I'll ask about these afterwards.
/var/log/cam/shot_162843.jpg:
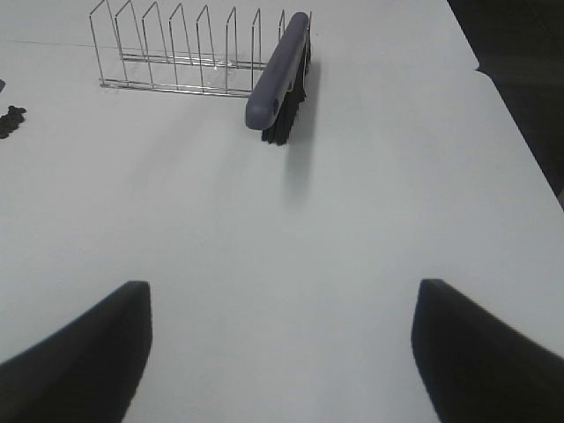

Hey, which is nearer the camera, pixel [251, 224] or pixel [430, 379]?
Pixel [430, 379].
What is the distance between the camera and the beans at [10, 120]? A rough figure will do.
571 millimetres.
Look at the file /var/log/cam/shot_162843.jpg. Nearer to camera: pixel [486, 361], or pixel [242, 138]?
Pixel [486, 361].
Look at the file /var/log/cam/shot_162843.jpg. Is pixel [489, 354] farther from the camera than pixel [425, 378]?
No.
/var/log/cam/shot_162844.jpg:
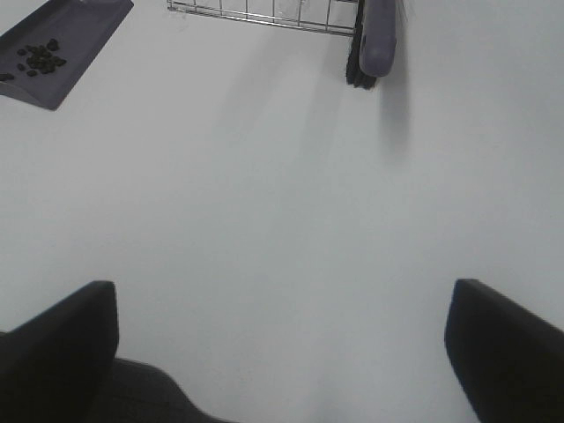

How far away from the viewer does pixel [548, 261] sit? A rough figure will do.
393 millimetres.
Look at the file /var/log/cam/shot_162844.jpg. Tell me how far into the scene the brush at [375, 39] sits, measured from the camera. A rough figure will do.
358 millimetres.
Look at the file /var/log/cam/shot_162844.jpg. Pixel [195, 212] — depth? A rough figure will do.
418 millimetres.
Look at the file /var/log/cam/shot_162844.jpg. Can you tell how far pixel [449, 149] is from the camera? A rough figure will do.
469 millimetres.
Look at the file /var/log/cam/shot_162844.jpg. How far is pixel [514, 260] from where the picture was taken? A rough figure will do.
394 millimetres.
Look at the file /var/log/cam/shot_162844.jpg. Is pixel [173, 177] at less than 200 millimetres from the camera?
No.
